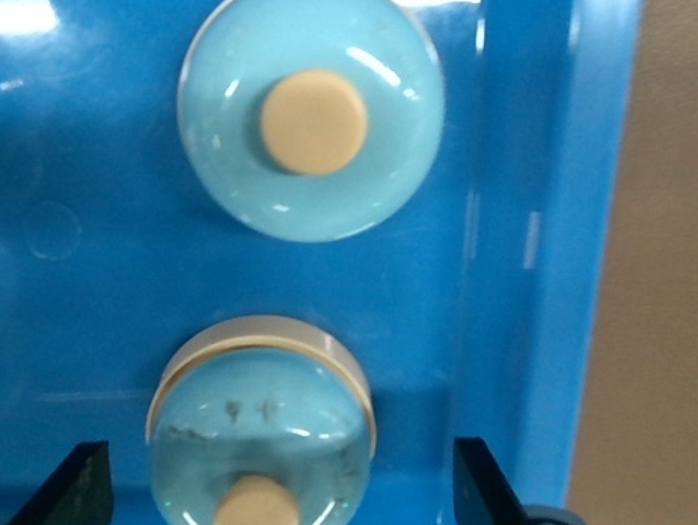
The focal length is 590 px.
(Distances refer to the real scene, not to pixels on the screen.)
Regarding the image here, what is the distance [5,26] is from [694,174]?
0.185m

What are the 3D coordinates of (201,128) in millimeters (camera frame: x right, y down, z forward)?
(-31, -28, 118)

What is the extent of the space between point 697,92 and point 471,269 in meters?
0.076

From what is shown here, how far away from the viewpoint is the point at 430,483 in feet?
0.609

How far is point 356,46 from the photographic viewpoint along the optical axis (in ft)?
0.368

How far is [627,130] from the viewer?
6.23 inches

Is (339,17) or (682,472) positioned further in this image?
(682,472)

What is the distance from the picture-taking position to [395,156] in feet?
0.394

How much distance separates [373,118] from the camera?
0.114 metres

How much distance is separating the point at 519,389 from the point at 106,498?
4.19 inches

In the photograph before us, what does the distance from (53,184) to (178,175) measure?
34 millimetres

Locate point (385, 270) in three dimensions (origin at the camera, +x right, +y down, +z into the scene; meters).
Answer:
(0.010, 0.002, 0.163)

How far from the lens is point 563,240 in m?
0.133

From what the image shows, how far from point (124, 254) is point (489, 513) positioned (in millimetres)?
110

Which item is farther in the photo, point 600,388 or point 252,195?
point 600,388

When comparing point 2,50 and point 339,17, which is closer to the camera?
point 339,17

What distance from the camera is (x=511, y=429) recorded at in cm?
15.1

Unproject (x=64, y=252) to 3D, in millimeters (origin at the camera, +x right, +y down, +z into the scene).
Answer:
(-78, -3, 156)

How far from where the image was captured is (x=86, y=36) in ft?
0.457

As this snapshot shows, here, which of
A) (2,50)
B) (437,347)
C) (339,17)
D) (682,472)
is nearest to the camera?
(339,17)

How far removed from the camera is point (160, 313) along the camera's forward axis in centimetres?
16.3

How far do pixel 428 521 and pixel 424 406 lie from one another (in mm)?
40

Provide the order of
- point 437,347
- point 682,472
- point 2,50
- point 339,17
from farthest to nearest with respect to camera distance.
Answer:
point 682,472 > point 437,347 > point 2,50 > point 339,17
